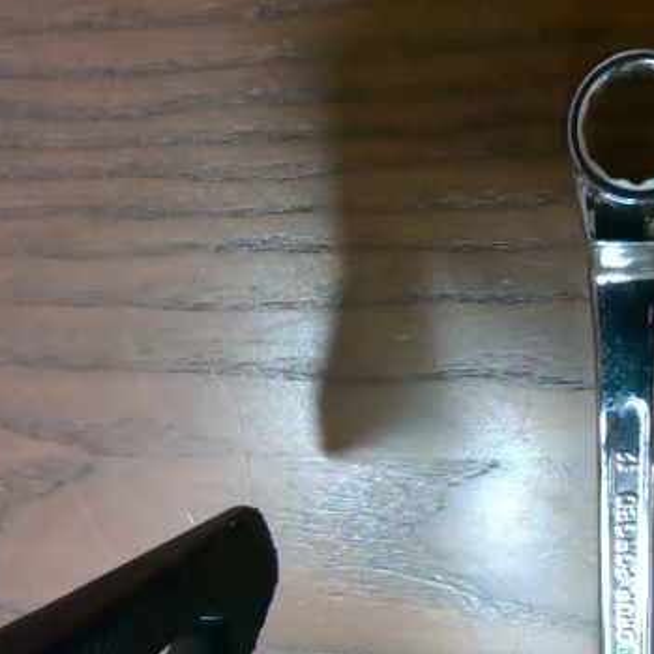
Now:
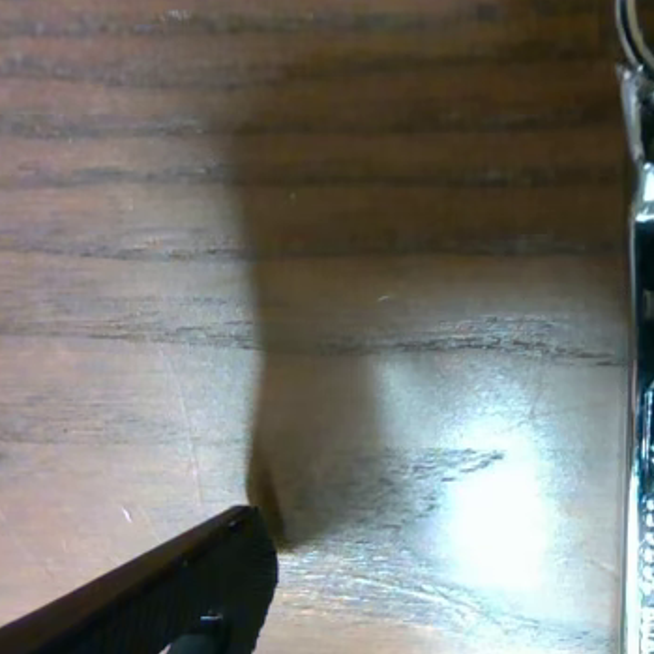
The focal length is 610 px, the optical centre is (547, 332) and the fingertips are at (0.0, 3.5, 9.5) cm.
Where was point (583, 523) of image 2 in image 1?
[567, 521]
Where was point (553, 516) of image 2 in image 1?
[542, 515]
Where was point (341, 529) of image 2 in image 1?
[366, 527]
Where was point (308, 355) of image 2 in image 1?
[339, 384]
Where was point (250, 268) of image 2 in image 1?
[295, 317]
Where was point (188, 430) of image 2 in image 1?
[242, 445]
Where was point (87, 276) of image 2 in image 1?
[166, 324]
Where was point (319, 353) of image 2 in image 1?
[348, 382]
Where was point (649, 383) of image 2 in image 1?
[612, 405]
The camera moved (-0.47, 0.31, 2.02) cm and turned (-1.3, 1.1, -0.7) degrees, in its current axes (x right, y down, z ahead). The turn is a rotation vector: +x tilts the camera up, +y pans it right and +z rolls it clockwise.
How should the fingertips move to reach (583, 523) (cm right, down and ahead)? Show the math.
Match in image 1: (567, 521)
Lens distortion: small
Without the rotation = (567, 521) rotated by (1.3, -1.1, 0.7) degrees = (553, 506)
Disparity in x = 553 - 583 = -30 px
Pixels from centre = 553 - 547 = 6 px
Depth = (focal length · move right - pixels from centre · move ahead) / disparity = (610 · (-0.47) - 6 · 2.02) / (-30) = (-286.7 - 12.12) / (-30) = -298.82 / (-30) = 10.0 cm
Right of the camera = (x - centre x) · depth / focal length = (583 - 547) · 10.0 / 610 = 0.6 cm
Down from the camera = (y - centre y) · depth / focal length = (523 - 332) · 10.0 / 610 = 3.1 cm
From the fingertips = (right, down, depth) - fingertips = (0.6, 3.1, 10.0) - (0.0, 3.5, 9.5) = (0.6, -0.4, 0.5) cm
Would the fingertips close on that exact spot? maybe
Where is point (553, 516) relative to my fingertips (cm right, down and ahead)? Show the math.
Match in image 1: (542, 515)
Lens distortion: small
Without the rotation = (542, 515) rotated by (1.3, -1.1, 0.7) degrees = (528, 500)
Disparity in x = 528 - 553 = -25 px
Pixels from centre = 528 - 547 = -19 px
Depth = (focal length · move right - pixels from centre · move ahead) / disparity = (610 · (-0.47) - (-19) · 2.02) / (-25) = (-286.7 - (-38.38)) / (-25) = -248.32 / (-25) = 9.9 cm
Right of the camera = (x - centre x) · depth / focal length = (553 - 547) · 9.9 / 610 = 0.1 cm
Down from the camera = (y - centre y) · depth / focal length = (516 - 332) · 9.9 / 610 = 3.0 cm
From the fingertips = (right, down, depth) - fingertips = (0.1, 3.0, 9.9) - (0.0, 3.5, 9.5) = (0.1, -0.5, 0.4) cm
Would the fingertips close on that exact spot? maybe
